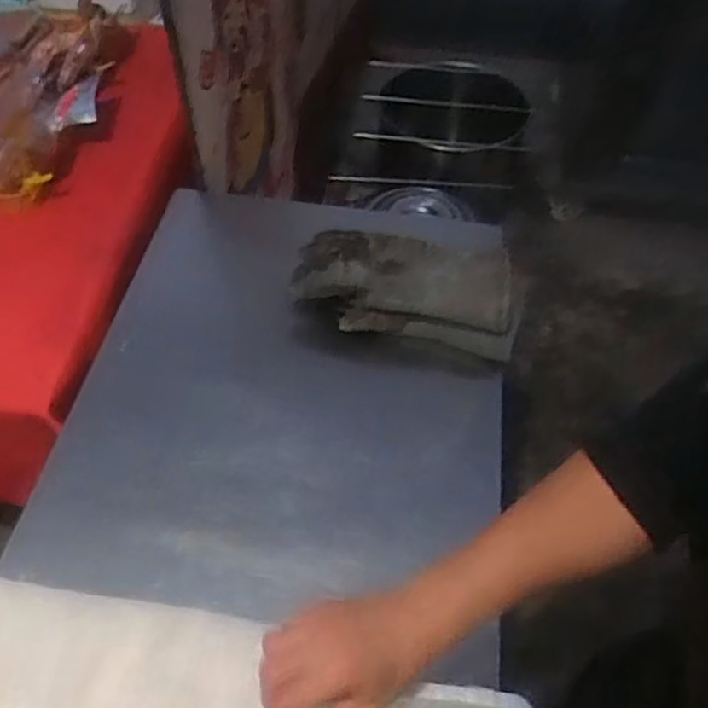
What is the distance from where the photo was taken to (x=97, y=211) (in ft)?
4.141

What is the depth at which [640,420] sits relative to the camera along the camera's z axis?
1961 millimetres

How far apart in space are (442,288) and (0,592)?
2.230ft

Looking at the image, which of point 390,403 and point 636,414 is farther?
point 636,414

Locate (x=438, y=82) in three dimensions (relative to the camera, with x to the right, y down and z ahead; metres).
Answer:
(0.276, -0.883, 2.160)

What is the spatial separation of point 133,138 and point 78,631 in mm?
1004

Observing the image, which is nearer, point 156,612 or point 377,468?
point 156,612

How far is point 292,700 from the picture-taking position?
51.2 cm

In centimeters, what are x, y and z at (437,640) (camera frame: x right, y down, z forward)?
(6.6, 22.8, 52.9)

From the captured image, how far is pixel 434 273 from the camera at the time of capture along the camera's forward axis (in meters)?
1.015

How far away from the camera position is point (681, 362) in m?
2.193

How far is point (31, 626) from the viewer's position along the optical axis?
2.037 ft

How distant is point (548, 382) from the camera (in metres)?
2.022

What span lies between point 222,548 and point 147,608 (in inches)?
7.46

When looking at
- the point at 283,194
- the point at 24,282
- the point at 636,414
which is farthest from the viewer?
the point at 636,414

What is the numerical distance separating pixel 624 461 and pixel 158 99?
155.1 centimetres

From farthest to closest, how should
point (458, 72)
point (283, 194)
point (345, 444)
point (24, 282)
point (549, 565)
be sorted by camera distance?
point (458, 72) > point (283, 194) > point (24, 282) > point (345, 444) > point (549, 565)

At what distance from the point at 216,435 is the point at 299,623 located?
406mm

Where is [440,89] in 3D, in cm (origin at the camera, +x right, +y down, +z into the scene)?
(27.4, -83.7, 210.6)

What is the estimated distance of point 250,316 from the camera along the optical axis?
1038mm

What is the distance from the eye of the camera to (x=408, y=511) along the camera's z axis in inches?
33.62

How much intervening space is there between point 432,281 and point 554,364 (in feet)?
3.920

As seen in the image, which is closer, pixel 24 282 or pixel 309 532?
pixel 309 532
